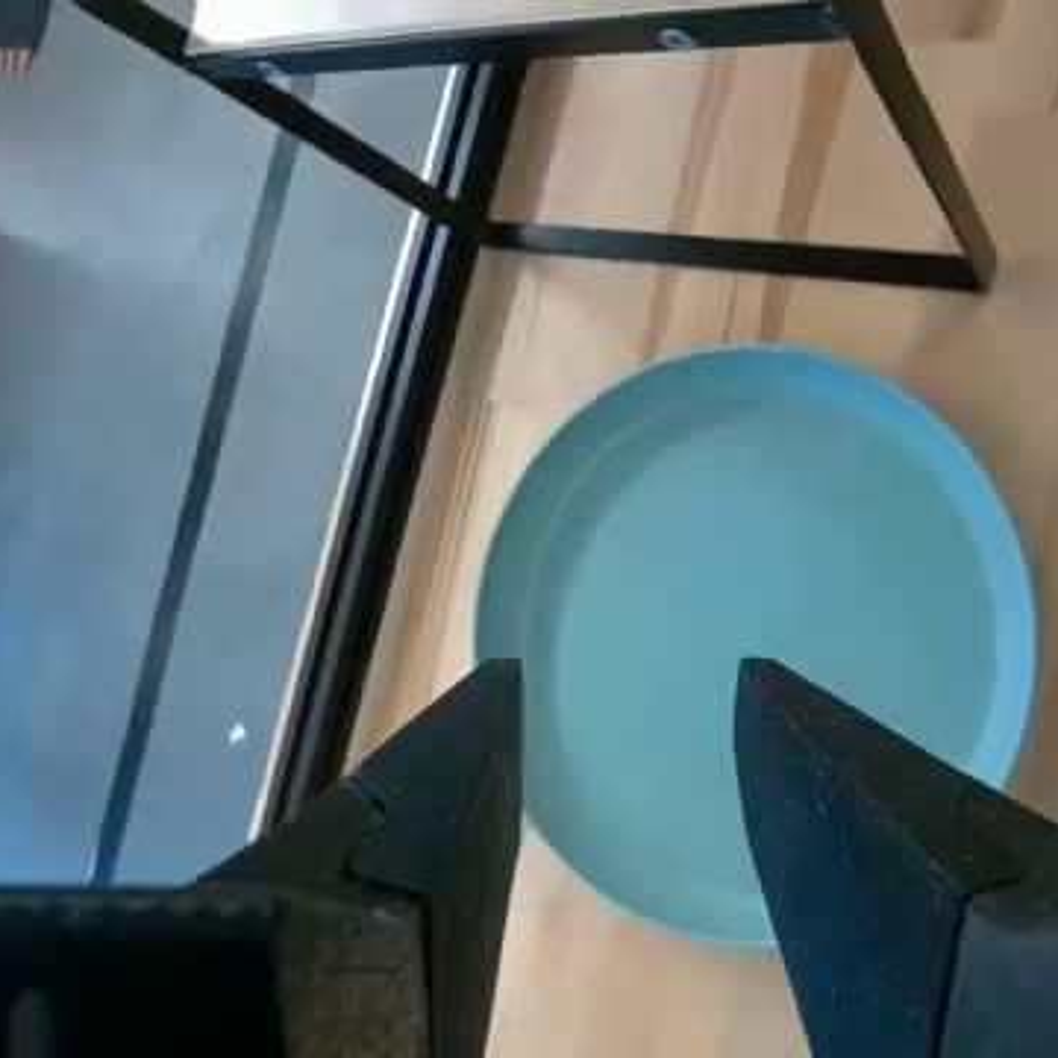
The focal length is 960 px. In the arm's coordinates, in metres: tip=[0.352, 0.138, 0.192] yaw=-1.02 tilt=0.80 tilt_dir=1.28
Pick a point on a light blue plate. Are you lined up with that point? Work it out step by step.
Light blue plate: pixel (756, 630)
Going straight down, the gripper lands at: (988, 724)
Offset right in the picture ≈ -0.069 m
Offset up in the picture ≈ 0.032 m
Picture right, in the arm's axes = (cos(yaw), sin(yaw)) = (cos(-1.02), sin(-1.02)) = (0.523, -0.852)
Picture up, in the arm's axes = (-sin(yaw), cos(yaw)) = (0.852, 0.523)
Move = offset right · picture right + offset up · picture up = -0.069 · (0.523, -0.852) + 0.032 · (0.852, 0.523) = (-0.009, 0.076) m
Goal = tip + move = (0.352, 0.138) + (-0.009, 0.076) = (0.343, 0.214) m
Distance to move = √((-0.009)² + 0.076²) = 0.077 m
Lined up (within 0.02 m)? 0.077 ≥ 0.02, so no
